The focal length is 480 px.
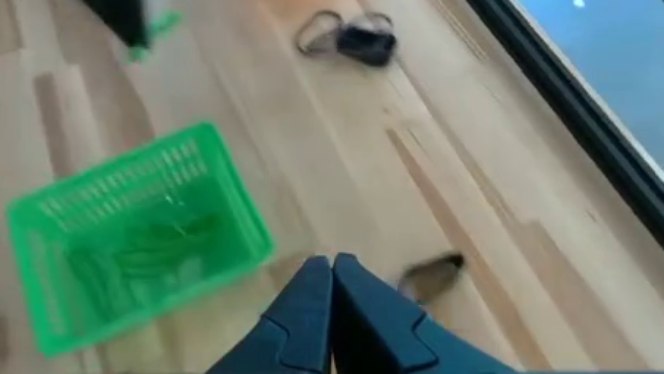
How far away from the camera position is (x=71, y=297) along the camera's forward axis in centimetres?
31.9

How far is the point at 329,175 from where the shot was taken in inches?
15.13

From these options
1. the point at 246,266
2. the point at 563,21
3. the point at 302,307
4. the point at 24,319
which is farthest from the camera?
the point at 563,21

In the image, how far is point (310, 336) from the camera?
66mm

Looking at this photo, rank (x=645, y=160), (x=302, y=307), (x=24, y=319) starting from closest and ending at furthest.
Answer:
(x=302, y=307), (x=24, y=319), (x=645, y=160)

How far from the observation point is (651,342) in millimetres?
341

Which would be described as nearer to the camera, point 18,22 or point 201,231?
point 201,231

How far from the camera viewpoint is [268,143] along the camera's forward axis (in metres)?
0.394

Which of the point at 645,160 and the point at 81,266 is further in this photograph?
the point at 645,160

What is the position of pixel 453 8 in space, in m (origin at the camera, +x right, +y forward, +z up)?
(0.114, 0.465, 0.170)

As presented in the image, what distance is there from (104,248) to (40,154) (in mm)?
111

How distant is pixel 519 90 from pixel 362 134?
144mm

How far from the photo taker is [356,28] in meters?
0.427

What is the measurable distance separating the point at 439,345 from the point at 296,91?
370 mm

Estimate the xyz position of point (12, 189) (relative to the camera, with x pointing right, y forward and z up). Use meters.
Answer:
(-0.260, 0.364, -0.002)

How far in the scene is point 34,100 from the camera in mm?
401

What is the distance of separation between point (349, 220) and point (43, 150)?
0.862ft

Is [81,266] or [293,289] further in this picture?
[81,266]

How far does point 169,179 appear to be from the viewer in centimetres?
35.5

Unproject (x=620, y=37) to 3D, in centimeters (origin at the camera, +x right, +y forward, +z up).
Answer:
(91.6, 160.2, 47.6)

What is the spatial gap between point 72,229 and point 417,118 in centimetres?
28.9

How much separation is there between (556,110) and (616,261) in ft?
0.430

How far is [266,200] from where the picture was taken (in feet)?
1.221
